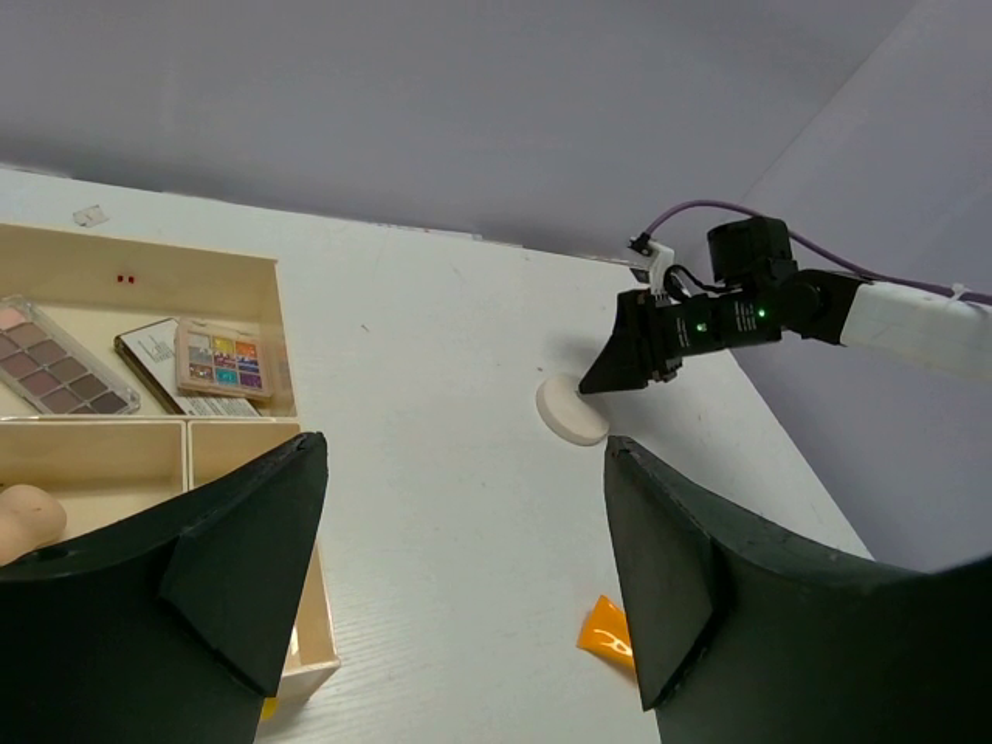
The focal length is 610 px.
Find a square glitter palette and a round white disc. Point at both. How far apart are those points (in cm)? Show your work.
Square glitter palette: pixel (47, 368), depth ≈ 43.5 cm
Round white disc: pixel (569, 417), depth ≈ 65.7 cm
Offset in the image plane ≈ 41.0 cm
Depth offset = 65.7 − 43.5 = 22.2 cm
Total distance = √(offset in the image plane² + depth offset²) = √(41.0² + 22.2²) = 46.6 cm
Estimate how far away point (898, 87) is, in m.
0.781
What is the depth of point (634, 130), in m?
0.784
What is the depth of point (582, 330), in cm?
78.1
